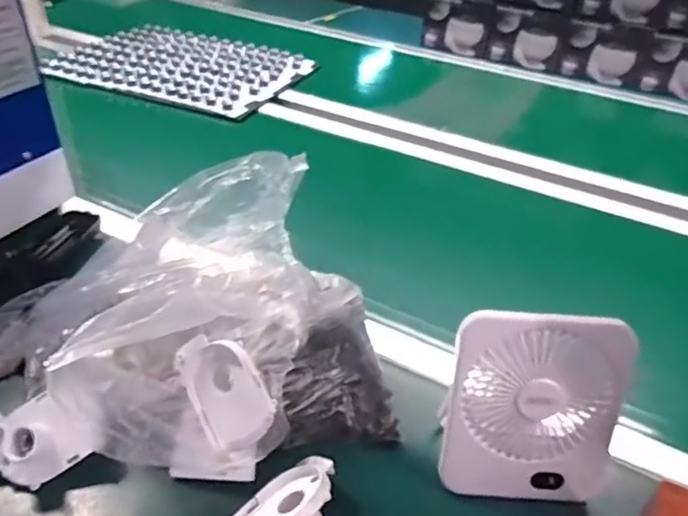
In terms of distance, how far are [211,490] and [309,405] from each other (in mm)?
107

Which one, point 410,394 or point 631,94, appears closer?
point 410,394

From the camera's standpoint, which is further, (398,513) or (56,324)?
(56,324)

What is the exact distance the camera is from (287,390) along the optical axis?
49.0 cm

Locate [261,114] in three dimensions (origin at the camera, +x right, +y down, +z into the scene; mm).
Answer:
(-150, -261, 1037)

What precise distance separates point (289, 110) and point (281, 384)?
0.70m

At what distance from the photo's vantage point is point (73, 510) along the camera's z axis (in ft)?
1.51

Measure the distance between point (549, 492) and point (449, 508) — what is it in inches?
3.30

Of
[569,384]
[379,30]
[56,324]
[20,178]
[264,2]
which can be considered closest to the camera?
[569,384]

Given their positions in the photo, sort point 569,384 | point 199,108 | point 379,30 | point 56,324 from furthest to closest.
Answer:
point 379,30
point 199,108
point 56,324
point 569,384

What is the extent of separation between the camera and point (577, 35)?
1262 mm

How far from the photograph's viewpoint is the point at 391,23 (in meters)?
1.61

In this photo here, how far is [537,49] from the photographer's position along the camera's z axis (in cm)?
131.2

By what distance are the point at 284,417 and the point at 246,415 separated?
0.102ft

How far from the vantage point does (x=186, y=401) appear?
1.606 ft

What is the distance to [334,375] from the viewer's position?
1.674 ft

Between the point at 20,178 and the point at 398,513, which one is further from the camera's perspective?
the point at 20,178

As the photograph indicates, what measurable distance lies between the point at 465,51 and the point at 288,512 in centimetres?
122.6

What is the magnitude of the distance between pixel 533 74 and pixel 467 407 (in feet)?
3.52

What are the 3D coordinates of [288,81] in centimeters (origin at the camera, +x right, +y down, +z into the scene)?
(-11.7, -37.0, 120.0)

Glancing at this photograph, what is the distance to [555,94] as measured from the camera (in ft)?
4.20

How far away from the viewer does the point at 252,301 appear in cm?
51.0

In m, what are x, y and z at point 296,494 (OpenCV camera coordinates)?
(-0.036, 0.182, 0.440)
